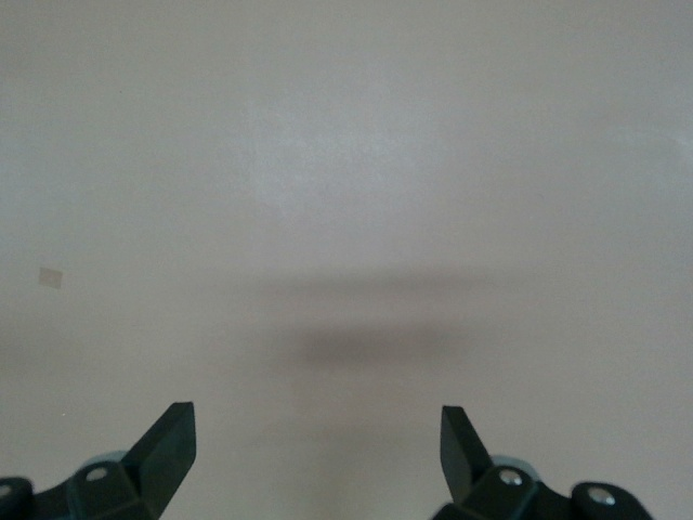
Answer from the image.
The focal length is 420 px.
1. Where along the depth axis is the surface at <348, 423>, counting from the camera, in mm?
The camera is 579mm from the surface at <348, 423>.
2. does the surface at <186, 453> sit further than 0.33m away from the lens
No.
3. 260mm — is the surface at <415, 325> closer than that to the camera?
No.
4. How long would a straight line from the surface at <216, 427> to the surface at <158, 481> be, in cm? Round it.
It comes to 51cm.
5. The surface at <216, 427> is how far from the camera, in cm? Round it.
Depth: 58cm.
